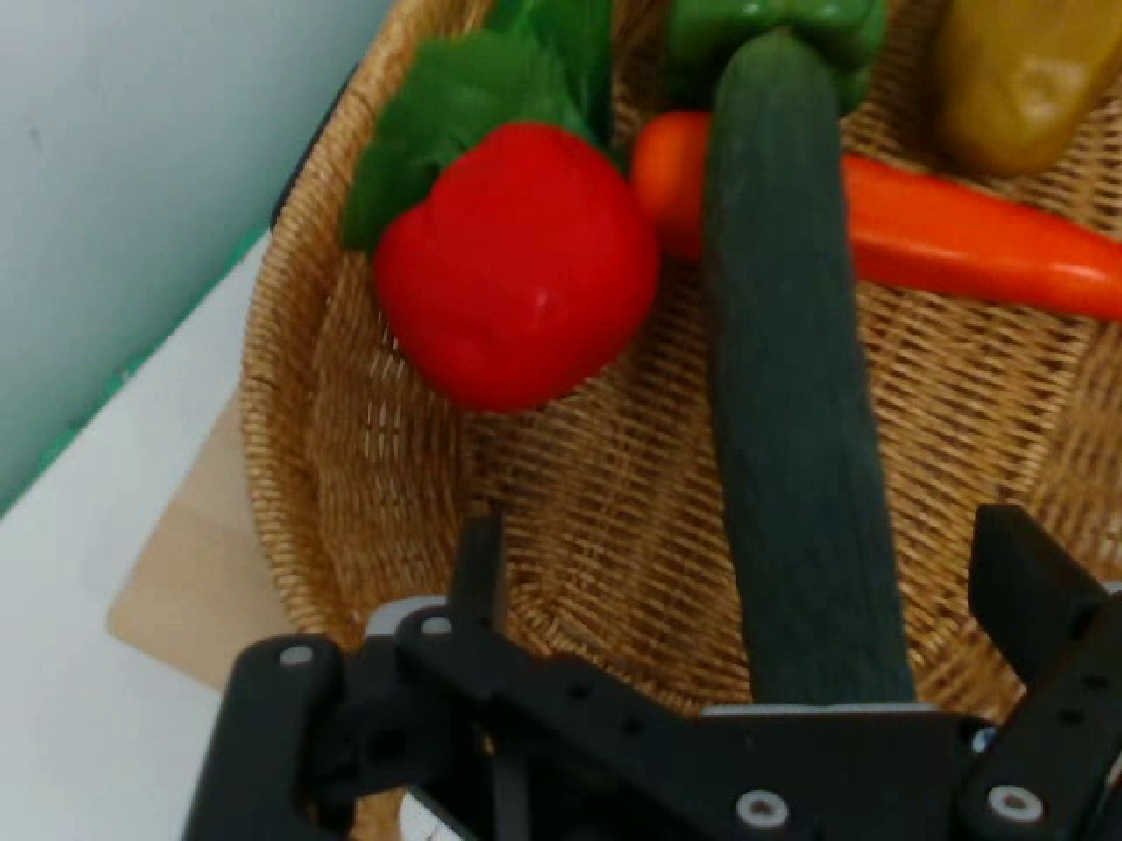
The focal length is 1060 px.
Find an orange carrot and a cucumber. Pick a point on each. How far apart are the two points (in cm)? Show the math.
Orange carrot: at (933, 235), depth ≈ 31.4 cm
Cucumber: at (809, 530), depth ≈ 23.7 cm
Offset in the image plane ≈ 9.6 cm
Depth offset = 31.4 − 23.7 = 7.7 cm
Total distance = √(offset in the image plane² + depth offset²) = √(9.6² + 7.7²) = 12.3 cm
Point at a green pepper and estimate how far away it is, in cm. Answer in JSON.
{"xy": [707, 30], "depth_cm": 30.9}
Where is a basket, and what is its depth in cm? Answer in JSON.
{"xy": [1000, 398], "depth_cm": 32.8}
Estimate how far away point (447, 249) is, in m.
0.28
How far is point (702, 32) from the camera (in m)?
0.31
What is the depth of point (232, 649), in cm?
32.3
